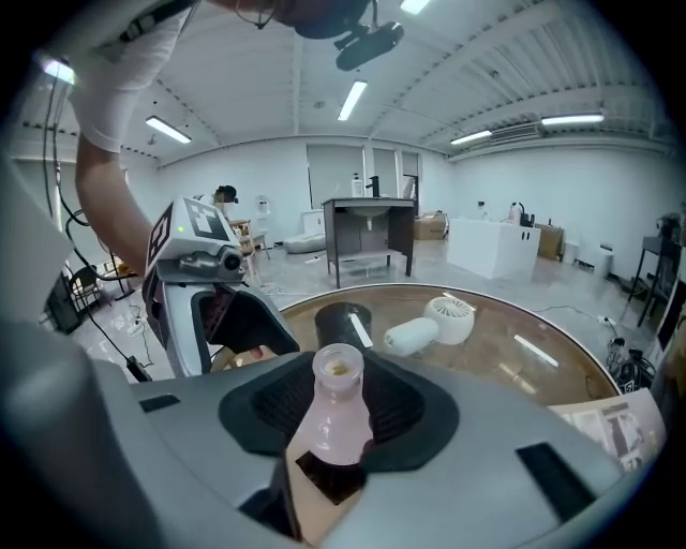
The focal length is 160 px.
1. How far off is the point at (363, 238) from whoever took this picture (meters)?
~1.83 meters.
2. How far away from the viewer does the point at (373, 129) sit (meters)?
~3.31 meters.
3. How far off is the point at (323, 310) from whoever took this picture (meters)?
~0.35 meters.
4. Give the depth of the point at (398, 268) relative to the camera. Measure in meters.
~1.85 meters.
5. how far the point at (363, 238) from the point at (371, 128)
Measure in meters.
~3.76 meters.
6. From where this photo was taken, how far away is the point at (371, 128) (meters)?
~3.37 meters.
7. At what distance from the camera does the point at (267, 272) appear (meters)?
~2.04 meters.
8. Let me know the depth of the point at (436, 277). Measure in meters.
~1.53 meters.
